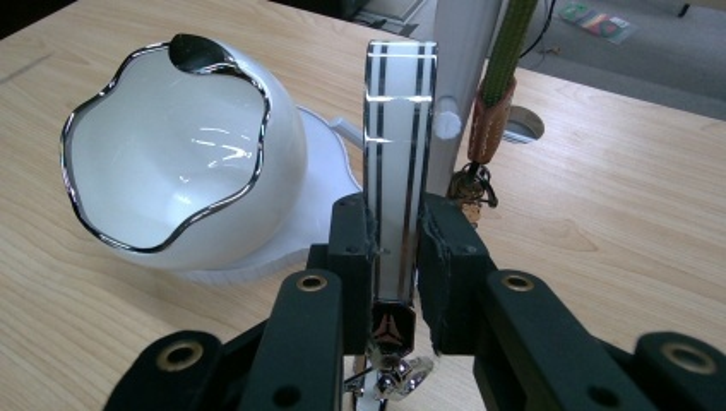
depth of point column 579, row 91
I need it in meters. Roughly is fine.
about 0.35 meters

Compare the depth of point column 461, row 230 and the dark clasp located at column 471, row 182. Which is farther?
the dark clasp located at column 471, row 182

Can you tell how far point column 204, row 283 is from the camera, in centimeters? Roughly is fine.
about 25 centimeters

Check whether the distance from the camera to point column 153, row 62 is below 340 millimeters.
yes

